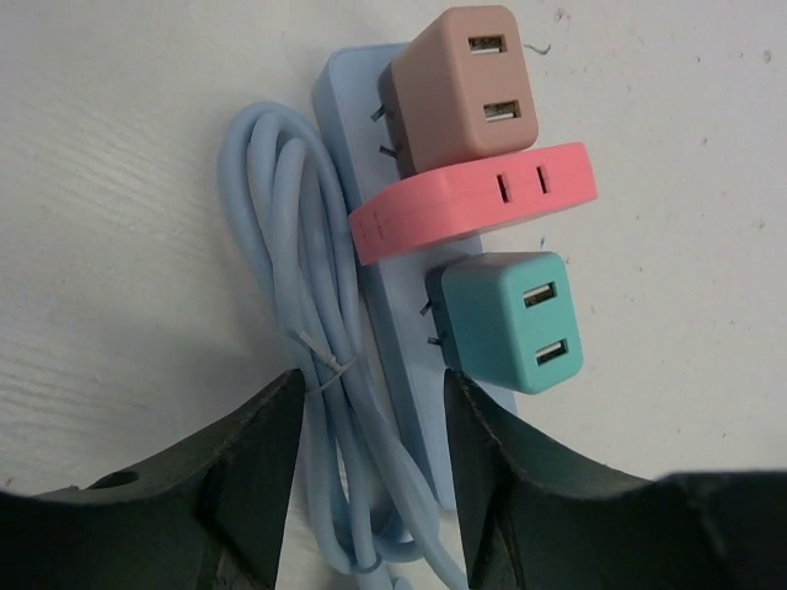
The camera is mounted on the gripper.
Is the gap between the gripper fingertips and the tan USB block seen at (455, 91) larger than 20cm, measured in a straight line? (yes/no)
no

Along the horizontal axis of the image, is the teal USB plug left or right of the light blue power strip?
right

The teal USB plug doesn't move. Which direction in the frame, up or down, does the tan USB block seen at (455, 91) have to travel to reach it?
down

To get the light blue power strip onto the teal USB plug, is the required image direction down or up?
down

